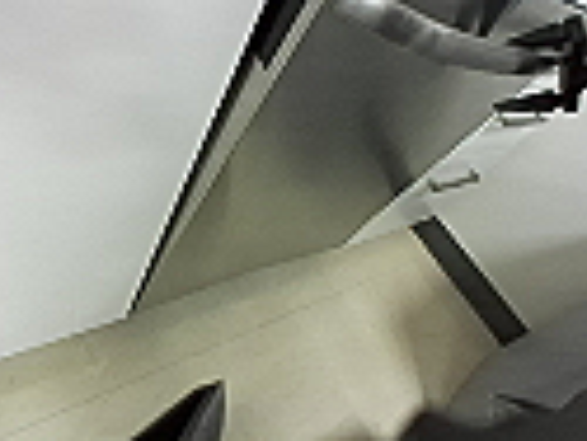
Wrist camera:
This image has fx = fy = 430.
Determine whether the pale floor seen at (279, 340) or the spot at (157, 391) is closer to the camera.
spot at (157, 391)
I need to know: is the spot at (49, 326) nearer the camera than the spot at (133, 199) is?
no
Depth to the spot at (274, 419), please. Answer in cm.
92.9
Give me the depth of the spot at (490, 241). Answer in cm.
142.2
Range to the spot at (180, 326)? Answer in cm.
95.0
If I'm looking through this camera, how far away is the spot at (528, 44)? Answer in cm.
49.4
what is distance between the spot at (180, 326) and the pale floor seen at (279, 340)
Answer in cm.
24.5
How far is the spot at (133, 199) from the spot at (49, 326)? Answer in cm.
33.6
